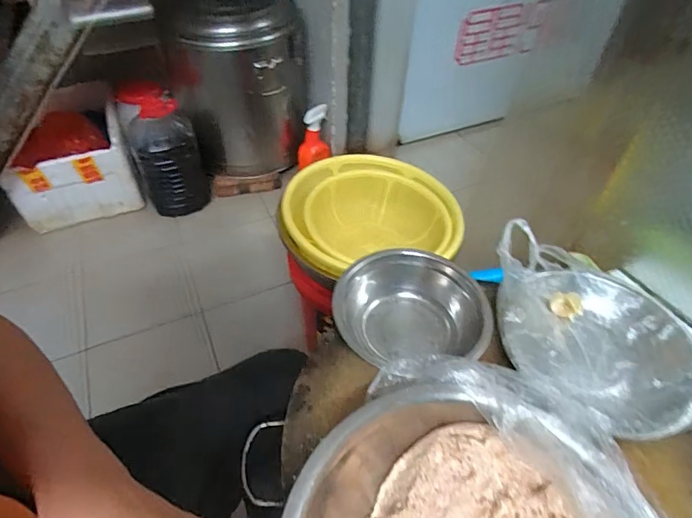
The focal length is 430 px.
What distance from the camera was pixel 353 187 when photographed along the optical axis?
3.024 feet

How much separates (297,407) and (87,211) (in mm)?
1362

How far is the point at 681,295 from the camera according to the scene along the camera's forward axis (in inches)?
23.28

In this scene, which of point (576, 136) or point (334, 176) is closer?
point (334, 176)

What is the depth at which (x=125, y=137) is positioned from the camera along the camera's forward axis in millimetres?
1423

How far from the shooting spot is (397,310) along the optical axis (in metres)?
0.522

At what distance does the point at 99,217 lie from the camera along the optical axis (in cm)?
148.8

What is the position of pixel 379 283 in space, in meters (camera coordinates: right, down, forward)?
(0.040, 0.030, 0.524)

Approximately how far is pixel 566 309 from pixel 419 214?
456 millimetres

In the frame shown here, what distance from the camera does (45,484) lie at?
232 millimetres

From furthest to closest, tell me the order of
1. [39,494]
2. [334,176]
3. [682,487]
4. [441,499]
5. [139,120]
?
[139,120] > [334,176] > [682,487] > [441,499] > [39,494]

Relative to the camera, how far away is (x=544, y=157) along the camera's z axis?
185.8 centimetres

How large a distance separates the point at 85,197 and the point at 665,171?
5.067 ft

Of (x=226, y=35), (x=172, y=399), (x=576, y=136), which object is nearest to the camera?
(x=172, y=399)

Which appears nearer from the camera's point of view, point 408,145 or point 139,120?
point 139,120

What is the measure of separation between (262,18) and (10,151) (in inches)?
34.30

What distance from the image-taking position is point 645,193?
1.962 feet

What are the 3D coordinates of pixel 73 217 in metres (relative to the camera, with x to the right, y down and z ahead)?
(-0.959, -0.148, 1.461)

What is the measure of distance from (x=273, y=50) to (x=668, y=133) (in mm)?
1164

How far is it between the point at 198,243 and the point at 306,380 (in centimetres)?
123.7

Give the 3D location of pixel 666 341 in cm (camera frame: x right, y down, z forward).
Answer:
(34.0, 8.8, 47.3)

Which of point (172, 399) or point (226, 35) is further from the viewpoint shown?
point (226, 35)

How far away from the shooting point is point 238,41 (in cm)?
125.5
